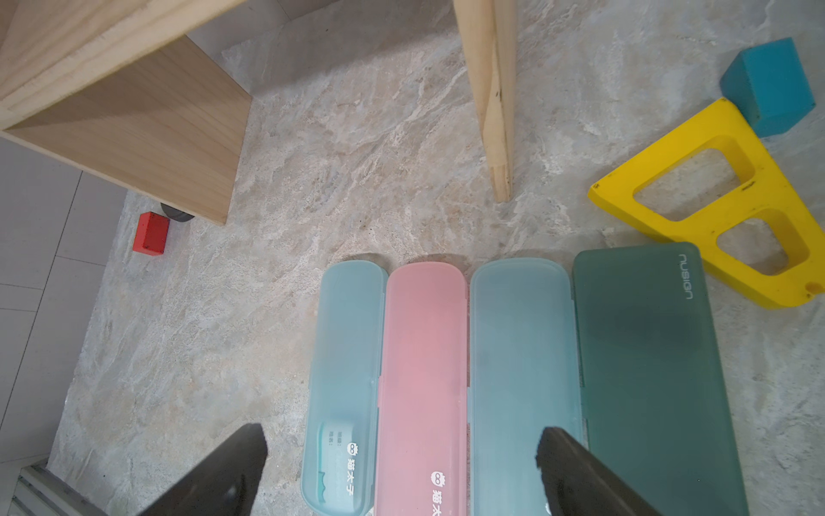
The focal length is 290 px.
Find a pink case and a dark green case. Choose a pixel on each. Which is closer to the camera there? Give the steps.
Pink case: pixel (422, 382), depth: about 26.0 cm
Dark green case: pixel (654, 398), depth: about 18.3 cm
Compare the depths: 18.3 < 26.0
Closer to the camera: dark green case
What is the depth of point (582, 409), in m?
0.20
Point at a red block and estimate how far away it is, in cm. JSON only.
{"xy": [153, 224], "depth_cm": 46.1}
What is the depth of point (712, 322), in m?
0.18
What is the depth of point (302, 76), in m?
0.42
